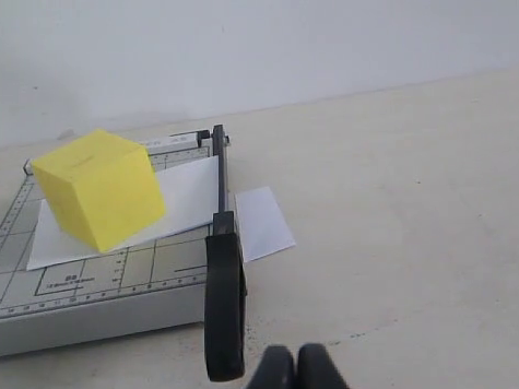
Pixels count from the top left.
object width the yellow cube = 8.1 centimetres
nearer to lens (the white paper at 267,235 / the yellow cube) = the yellow cube
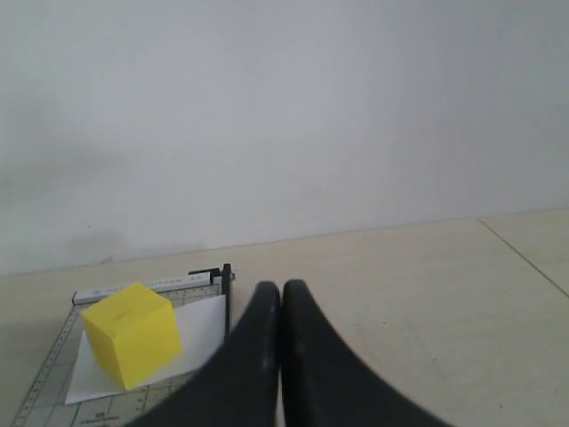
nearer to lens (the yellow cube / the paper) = the yellow cube
